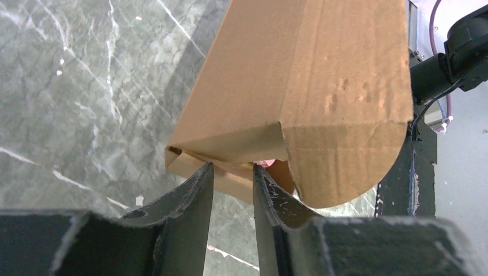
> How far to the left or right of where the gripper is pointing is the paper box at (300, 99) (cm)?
3.1 cm to the right to line up with the paper box at (300, 99).
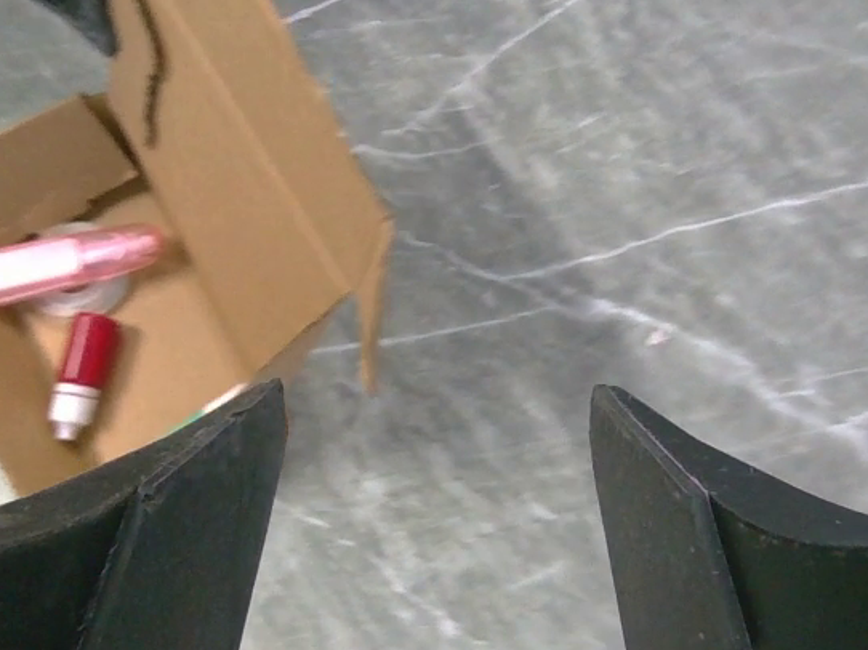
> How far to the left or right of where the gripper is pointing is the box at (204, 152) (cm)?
9.6 cm to the left to line up with the box at (204, 152).
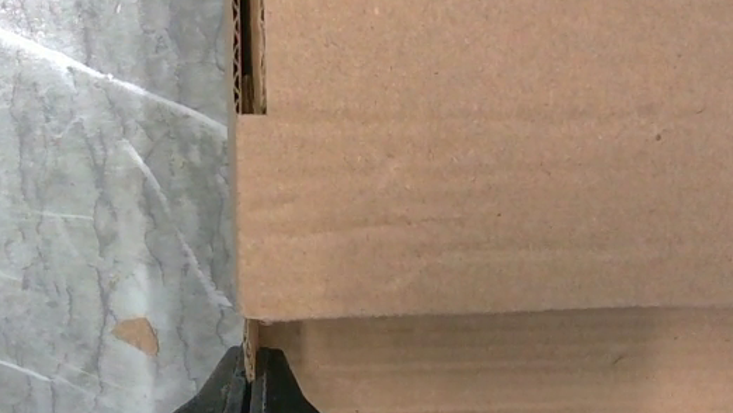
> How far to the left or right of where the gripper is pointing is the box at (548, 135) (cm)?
4.7 cm to the right to line up with the box at (548, 135).
